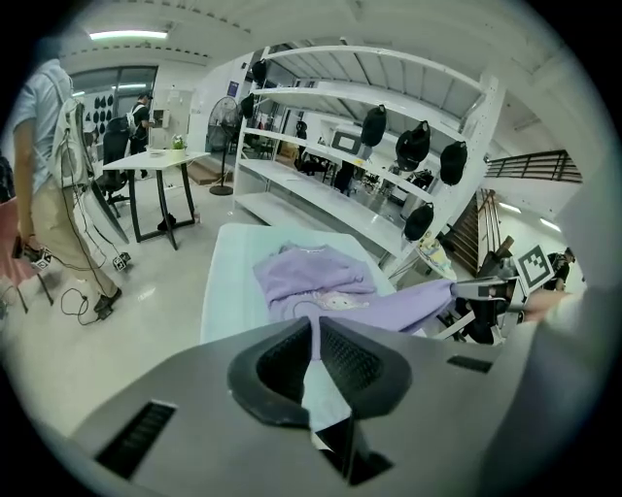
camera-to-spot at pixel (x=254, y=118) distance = 384 centimeters
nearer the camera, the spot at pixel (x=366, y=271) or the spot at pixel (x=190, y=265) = The spot at pixel (x=366, y=271)
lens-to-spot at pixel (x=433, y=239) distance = 95 centimeters
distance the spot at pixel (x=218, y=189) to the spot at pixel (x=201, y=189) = 28 centimeters
